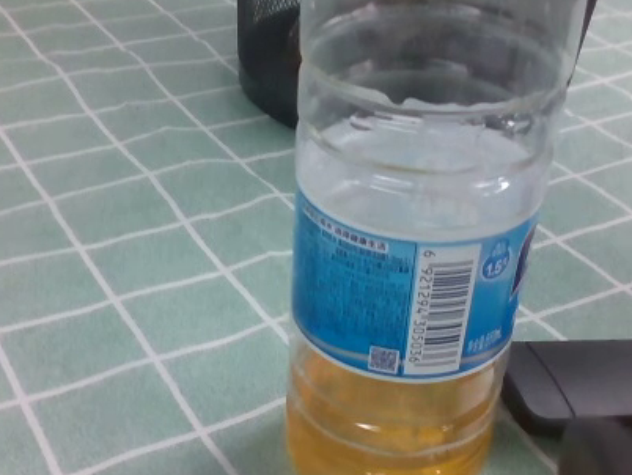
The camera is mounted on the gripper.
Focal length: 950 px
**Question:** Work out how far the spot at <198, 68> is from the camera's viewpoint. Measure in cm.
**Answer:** 54.5 centimetres

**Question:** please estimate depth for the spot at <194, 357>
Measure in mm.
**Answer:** 337 millimetres

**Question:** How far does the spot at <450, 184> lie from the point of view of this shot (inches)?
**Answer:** 8.5 inches

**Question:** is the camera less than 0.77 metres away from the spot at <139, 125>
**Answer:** yes

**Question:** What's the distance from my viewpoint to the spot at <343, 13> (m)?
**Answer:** 0.210 metres

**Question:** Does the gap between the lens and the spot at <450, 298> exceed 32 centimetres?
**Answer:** no

